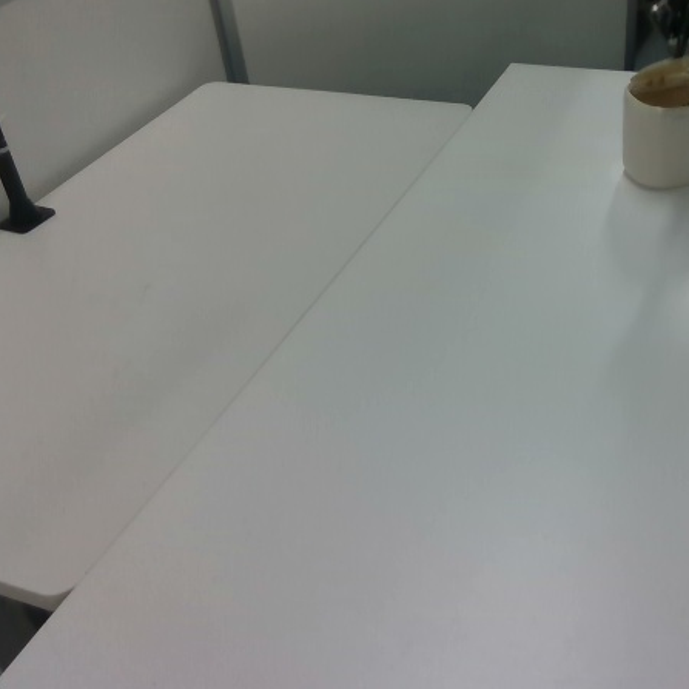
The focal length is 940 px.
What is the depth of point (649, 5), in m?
1.286
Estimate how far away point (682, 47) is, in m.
1.355
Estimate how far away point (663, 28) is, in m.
1.304
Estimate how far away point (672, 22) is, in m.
1.331
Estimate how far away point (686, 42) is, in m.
1.347
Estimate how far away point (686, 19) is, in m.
1.300
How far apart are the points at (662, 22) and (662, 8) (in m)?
0.019
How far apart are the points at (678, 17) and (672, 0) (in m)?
0.046
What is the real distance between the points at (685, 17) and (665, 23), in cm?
2.8
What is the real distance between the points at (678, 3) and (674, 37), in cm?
6.5
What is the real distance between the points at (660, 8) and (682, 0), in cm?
3.0
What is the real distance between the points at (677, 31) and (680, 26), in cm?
0.8
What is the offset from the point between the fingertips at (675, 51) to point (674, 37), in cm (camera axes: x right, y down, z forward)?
-1.1, -0.9, -3.7
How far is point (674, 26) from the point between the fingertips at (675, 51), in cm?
5.3
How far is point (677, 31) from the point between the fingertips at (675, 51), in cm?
5.5
